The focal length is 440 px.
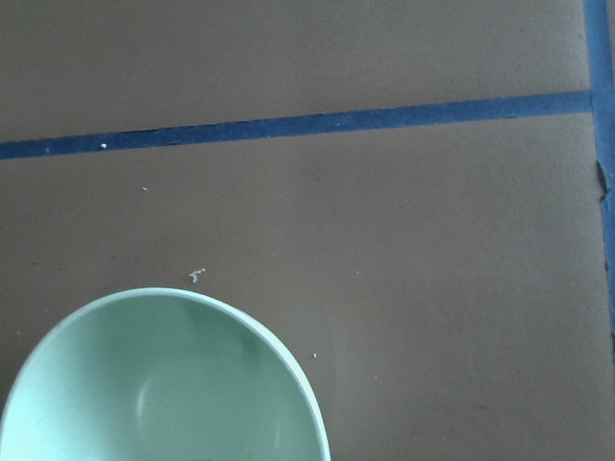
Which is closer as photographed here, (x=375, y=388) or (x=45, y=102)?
(x=375, y=388)

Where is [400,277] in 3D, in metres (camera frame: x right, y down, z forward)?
(0.044, 0.023, 0.214)

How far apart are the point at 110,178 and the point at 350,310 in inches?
5.81

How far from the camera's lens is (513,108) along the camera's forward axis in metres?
0.210

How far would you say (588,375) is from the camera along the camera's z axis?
7.77 inches

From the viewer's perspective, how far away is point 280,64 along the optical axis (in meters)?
0.231

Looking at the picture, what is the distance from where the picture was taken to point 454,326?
20.8cm

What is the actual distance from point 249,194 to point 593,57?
17.6 centimetres

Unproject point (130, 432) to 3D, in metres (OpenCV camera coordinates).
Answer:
(-0.088, 0.100, 0.219)

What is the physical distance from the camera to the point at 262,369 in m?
0.209

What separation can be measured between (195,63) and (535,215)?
0.189m

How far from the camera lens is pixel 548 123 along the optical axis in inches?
8.16

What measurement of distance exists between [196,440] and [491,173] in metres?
0.192

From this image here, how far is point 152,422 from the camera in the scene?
0.221 meters

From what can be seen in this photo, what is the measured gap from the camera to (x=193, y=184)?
0.235 meters

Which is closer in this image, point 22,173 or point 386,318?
point 386,318

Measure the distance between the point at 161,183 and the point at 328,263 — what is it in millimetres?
99

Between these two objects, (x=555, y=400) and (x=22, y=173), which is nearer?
(x=555, y=400)

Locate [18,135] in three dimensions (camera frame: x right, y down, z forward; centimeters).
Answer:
(-16.7, -5.4, 25.5)

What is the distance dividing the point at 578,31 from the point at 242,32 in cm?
16.4

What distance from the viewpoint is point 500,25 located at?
214 millimetres
